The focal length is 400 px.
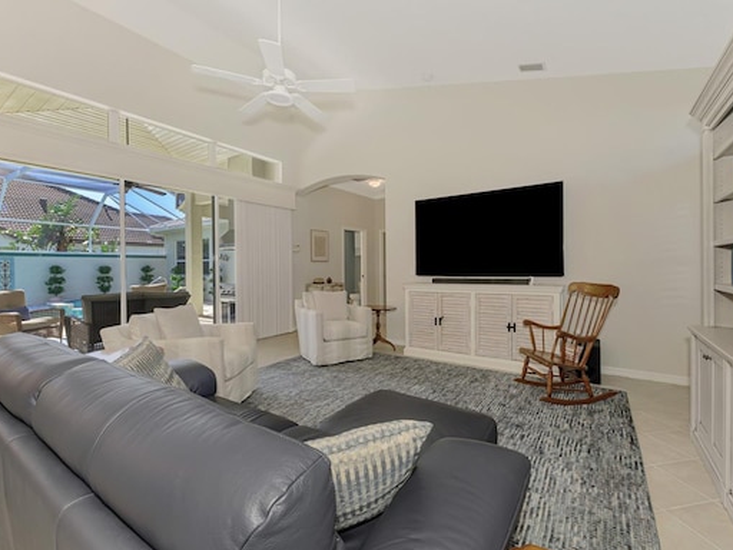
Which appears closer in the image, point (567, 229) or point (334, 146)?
point (567, 229)

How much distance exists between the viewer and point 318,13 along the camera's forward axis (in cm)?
401

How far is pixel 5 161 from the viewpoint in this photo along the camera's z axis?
3836 millimetres

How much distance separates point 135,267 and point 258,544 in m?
5.13

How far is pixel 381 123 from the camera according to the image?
582 centimetres

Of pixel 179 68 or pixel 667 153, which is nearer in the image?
pixel 667 153

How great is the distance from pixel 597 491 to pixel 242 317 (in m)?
5.18

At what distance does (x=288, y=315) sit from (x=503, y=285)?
3.89 meters

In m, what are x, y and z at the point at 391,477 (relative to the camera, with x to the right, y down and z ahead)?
(0.06, 0.45, 0.90)

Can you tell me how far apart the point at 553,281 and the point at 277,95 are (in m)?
3.52

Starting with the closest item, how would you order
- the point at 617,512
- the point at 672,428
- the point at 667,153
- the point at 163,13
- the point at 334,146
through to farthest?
the point at 617,512
the point at 672,428
the point at 667,153
the point at 163,13
the point at 334,146

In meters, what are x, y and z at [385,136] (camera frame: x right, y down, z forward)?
(0.29, -2.00, 5.79)

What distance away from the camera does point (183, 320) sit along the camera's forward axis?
3.31 metres

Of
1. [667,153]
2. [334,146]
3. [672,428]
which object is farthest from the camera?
[334,146]

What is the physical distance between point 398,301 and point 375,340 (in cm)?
64

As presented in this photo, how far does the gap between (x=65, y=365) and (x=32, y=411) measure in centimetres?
13

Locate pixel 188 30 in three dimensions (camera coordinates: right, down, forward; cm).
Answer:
(-217, -300, 497)

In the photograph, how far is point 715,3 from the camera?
3069 millimetres

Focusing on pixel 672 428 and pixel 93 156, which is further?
pixel 93 156

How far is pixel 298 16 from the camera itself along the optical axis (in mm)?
4160

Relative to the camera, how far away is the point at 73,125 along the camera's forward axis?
4.28m

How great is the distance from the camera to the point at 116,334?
289cm

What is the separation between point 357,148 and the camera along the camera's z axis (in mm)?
6110
